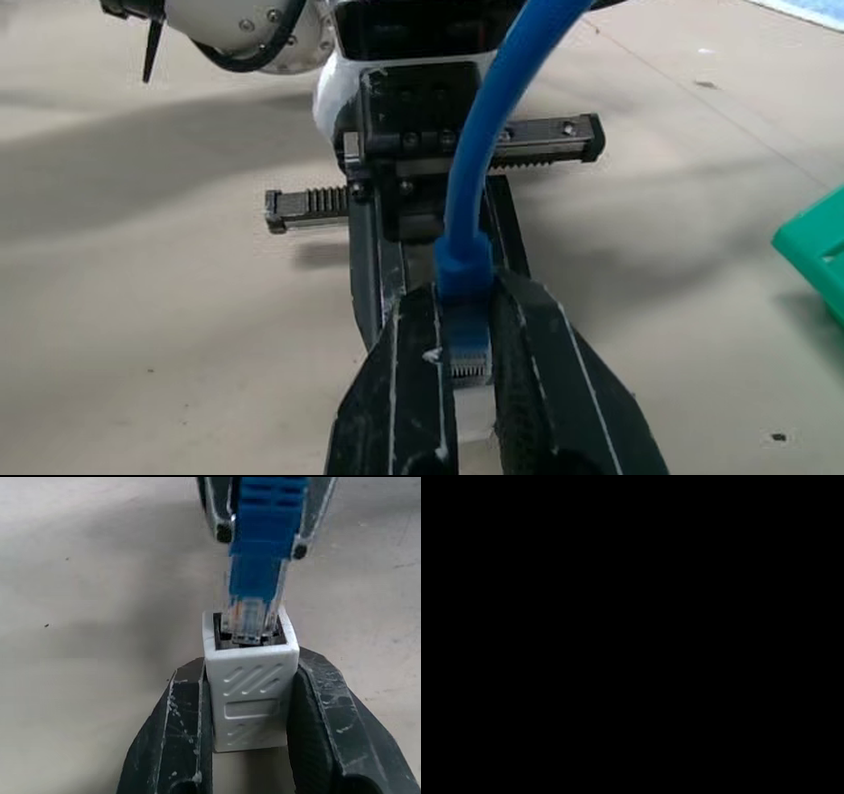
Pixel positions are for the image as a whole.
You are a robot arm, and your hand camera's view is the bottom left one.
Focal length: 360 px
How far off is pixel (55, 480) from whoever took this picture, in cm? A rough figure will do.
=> 21
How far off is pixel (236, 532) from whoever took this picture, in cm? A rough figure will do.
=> 6
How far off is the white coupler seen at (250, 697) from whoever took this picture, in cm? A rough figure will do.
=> 8
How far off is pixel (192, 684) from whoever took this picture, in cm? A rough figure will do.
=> 8
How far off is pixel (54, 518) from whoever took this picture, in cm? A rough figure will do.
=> 18
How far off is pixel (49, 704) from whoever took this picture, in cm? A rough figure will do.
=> 10
